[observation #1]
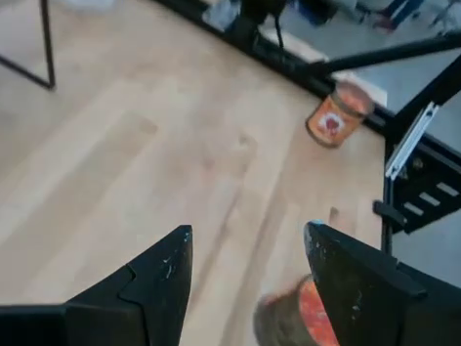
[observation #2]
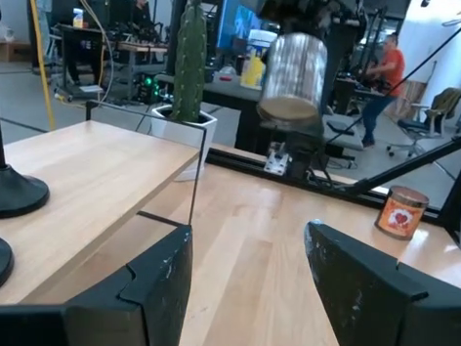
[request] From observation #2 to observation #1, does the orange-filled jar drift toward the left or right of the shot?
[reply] left
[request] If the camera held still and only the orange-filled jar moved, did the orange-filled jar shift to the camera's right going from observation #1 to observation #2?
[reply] yes
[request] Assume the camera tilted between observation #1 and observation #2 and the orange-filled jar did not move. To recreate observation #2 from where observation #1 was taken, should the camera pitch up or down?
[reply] up
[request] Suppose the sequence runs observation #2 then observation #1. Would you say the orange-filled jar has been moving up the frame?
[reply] yes
